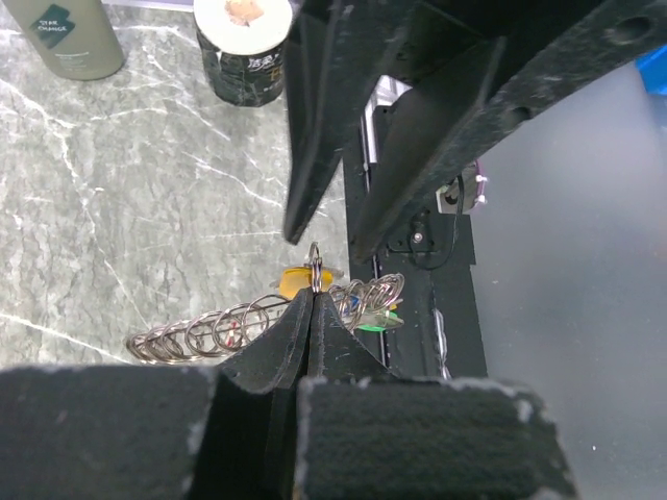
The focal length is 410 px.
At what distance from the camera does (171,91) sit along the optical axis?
0.498 m

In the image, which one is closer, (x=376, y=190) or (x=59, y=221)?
(x=376, y=190)

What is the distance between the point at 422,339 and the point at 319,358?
399 mm

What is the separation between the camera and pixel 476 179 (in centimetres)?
53.0

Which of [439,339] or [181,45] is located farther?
[181,45]

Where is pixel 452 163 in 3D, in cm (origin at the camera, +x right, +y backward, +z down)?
(3.9, -13.2, -2.9)

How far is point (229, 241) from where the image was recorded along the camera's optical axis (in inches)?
18.05

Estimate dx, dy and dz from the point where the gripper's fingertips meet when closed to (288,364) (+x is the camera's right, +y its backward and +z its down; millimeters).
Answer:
(-3, 67, 5)

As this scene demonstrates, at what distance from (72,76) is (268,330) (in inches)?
20.35

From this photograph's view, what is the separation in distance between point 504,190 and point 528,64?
473 millimetres

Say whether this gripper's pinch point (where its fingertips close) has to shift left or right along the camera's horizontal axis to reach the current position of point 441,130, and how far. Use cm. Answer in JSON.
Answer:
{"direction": "right", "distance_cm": 4.1}

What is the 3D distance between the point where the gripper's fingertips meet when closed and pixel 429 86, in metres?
0.089

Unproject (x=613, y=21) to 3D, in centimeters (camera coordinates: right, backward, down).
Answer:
(6.3, -9.1, -5.2)

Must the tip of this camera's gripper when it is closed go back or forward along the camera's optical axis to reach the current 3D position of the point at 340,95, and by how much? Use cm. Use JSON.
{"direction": "back", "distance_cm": 3.4}

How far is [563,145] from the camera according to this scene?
0.581 metres

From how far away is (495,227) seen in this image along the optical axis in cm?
52.1

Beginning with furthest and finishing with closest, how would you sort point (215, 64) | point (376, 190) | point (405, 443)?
point (215, 64) > point (376, 190) > point (405, 443)

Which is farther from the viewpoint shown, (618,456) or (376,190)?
(618,456)

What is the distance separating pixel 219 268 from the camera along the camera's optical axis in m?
0.448

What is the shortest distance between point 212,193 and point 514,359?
402 millimetres

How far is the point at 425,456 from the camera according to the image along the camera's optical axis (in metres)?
0.030

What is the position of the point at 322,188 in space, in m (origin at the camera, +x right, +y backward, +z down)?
(-0.003, -0.139, -0.022)

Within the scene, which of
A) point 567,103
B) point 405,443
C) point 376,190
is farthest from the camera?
point 567,103

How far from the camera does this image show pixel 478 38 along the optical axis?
0.417 feet

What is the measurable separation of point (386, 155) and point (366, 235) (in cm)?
3.5

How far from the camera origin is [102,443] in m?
0.030

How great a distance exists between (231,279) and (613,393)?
1.549 ft
